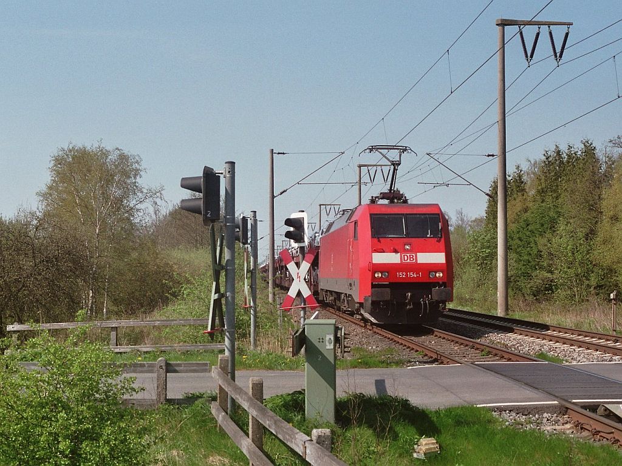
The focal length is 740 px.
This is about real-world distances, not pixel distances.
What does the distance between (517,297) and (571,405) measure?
95.2 ft

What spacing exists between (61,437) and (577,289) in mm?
30742

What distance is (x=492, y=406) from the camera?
9773 millimetres

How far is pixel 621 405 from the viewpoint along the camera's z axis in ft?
31.4

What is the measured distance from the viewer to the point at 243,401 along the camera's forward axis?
637 centimetres

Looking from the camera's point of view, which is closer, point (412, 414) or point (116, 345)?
point (412, 414)

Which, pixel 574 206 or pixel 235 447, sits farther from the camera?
pixel 574 206

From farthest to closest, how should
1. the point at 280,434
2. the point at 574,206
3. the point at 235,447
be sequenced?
1. the point at 574,206
2. the point at 235,447
3. the point at 280,434

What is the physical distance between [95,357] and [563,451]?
488 cm

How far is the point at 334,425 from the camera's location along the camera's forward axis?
26.6ft

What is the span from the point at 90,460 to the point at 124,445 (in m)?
0.33

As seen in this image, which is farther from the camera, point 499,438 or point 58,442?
point 499,438

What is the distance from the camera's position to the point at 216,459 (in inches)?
284

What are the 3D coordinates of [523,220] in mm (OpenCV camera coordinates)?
(11543, -677, 40344)

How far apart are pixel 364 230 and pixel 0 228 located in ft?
33.1

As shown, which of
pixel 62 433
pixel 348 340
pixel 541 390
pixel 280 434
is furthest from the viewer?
pixel 348 340

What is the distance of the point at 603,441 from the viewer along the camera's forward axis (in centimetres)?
837

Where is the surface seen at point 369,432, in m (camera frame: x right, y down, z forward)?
(0.62, 2.15, 7.98)

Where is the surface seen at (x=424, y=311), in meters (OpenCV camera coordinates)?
(3.11, 2.16, 20.34)

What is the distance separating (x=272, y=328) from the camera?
1955 cm

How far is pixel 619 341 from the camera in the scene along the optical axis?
1703 cm

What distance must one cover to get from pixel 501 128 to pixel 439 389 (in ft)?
51.5

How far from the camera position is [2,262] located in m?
20.2
